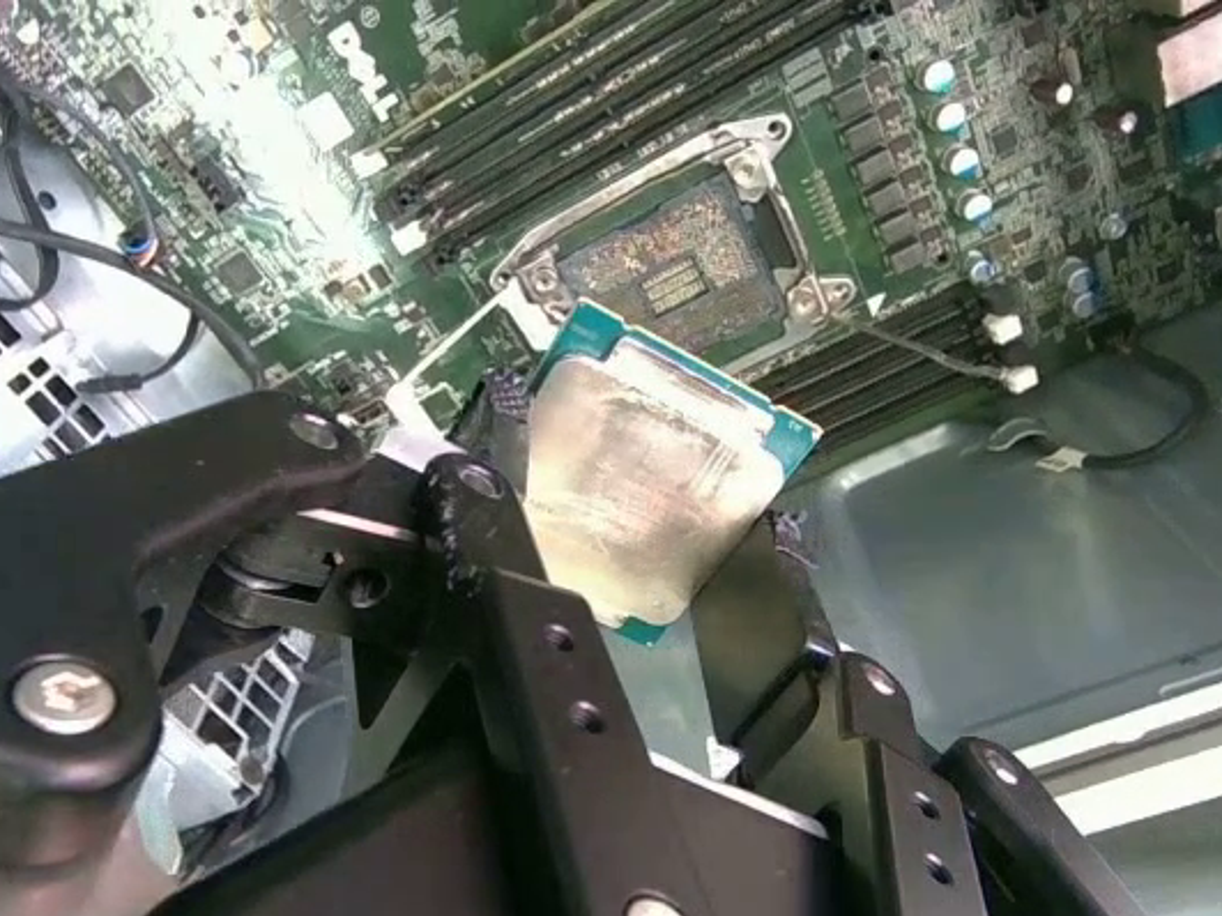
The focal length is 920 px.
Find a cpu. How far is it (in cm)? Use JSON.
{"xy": [652, 475], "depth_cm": 14.3}
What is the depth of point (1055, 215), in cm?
28.1
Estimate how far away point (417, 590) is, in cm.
11.0
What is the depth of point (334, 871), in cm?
6.2
